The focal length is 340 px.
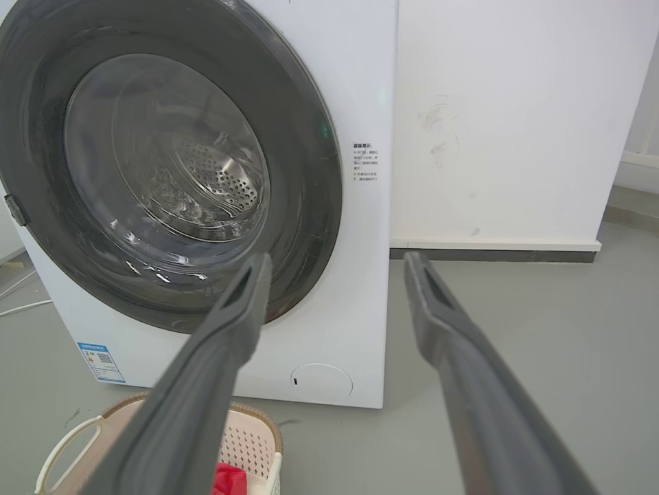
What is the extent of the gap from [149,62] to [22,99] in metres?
0.177

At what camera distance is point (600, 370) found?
0.725 m

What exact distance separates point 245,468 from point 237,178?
0.470 meters

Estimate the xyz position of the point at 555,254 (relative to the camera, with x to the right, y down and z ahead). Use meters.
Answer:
(0.725, 0.021, 1.076)

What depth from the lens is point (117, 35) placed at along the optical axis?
370 mm

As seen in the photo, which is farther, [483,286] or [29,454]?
[483,286]

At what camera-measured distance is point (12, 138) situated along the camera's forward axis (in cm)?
43.7

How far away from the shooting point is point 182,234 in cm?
56.7

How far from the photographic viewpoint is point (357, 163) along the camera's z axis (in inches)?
16.49

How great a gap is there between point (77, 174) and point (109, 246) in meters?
0.116

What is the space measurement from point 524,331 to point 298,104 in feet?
2.616

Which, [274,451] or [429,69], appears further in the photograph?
[429,69]

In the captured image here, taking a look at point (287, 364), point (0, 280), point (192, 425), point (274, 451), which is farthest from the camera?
point (0, 280)

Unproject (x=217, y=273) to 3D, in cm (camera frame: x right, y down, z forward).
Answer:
(-17.5, 4.1, 53.0)

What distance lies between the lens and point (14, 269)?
124.6 cm

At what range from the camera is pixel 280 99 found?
1.183 feet

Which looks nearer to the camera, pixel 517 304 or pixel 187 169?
pixel 187 169

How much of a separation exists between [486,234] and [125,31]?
1.034 metres

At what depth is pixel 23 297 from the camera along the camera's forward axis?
1083 millimetres

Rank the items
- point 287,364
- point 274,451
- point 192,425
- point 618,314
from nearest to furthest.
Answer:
point 192,425, point 274,451, point 287,364, point 618,314

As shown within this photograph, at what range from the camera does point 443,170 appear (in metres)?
1.002

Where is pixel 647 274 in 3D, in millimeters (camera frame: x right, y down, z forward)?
(979, 84, 1008)

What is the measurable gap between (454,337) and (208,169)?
19.32 inches
